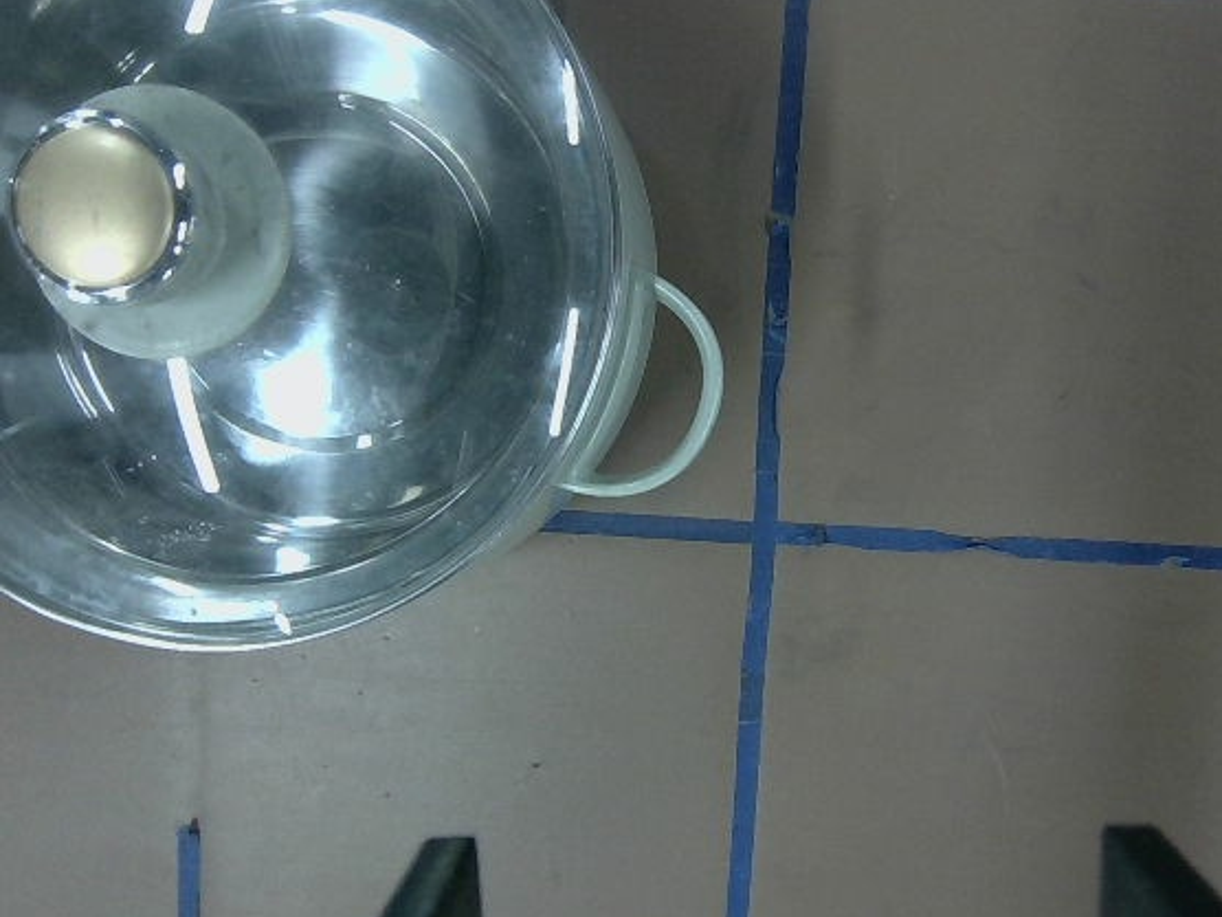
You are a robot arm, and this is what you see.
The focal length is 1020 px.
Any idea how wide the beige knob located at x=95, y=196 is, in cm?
roughly 4 centimetres
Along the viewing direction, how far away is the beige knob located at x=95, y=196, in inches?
9 inches.
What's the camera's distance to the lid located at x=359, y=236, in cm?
I'd estimate 37 centimetres.
